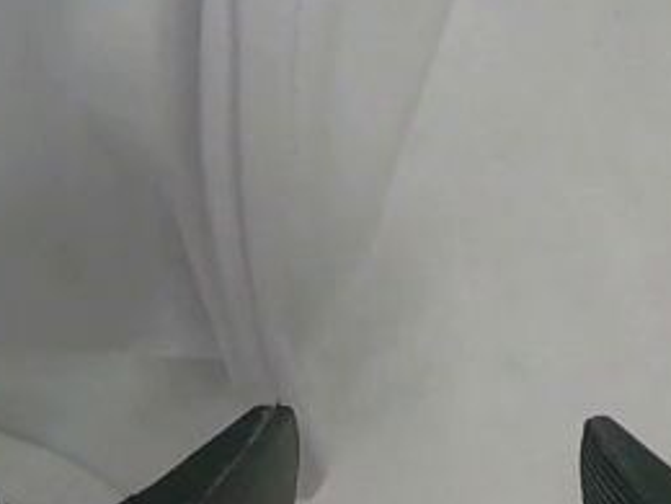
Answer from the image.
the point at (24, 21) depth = 15 centimeters.
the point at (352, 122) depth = 17 centimeters.
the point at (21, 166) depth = 16 centimeters.
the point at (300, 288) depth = 19 centimeters.
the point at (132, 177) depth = 17 centimeters.
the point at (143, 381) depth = 19 centimeters.
